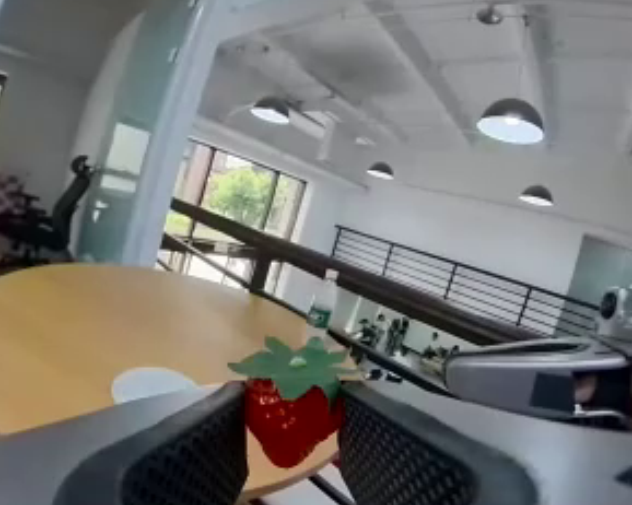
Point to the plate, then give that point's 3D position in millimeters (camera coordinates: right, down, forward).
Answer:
(154, 383), at (-284, 240, 534)

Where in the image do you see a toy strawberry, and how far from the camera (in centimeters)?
(291, 407), 9.4 centimeters

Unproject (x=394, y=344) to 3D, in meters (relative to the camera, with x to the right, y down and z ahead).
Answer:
(1.584, 1.855, 6.531)

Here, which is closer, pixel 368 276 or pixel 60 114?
pixel 368 276

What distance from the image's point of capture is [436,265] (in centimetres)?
659.4

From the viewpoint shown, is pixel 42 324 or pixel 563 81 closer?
pixel 42 324

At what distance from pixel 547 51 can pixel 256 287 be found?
13.750ft

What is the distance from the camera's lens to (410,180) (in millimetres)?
6851

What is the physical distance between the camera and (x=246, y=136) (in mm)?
5086

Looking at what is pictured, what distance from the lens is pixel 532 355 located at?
172 mm

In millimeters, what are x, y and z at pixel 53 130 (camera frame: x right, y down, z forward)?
(-2613, -1187, 2578)

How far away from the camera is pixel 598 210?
4.82m

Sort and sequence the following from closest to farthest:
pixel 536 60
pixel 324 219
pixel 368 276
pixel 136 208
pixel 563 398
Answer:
pixel 563 398 < pixel 368 276 < pixel 136 208 < pixel 536 60 < pixel 324 219

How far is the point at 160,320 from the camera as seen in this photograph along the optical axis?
0.81 metres

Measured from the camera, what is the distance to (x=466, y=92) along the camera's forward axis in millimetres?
4417

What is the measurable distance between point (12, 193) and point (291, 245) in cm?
253.0

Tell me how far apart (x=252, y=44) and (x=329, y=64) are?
1149mm

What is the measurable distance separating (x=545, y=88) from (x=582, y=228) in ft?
9.00

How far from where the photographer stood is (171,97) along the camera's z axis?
1.48m
